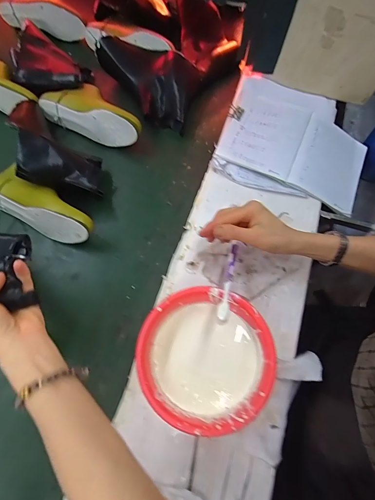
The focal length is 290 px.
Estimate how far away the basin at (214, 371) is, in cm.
43.4
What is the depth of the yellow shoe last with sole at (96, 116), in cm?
65.1
